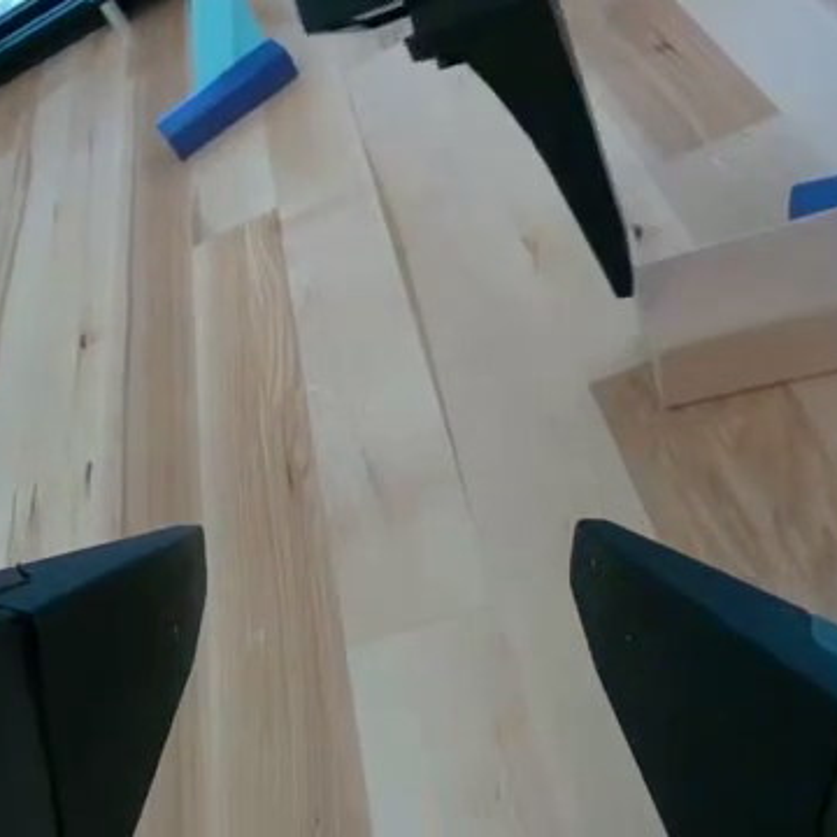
Query: Tapping the tan wooden block @ (803, 301) on its right edge sends it which way, away from the centre or toward the centre of the image?
A. away from the centre
B. toward the centre
Result: B.
Query: After spinning the image half a turn, is the tan wooden block @ (803, 301) on the right-hand side?
A. yes
B. no
Result: B.
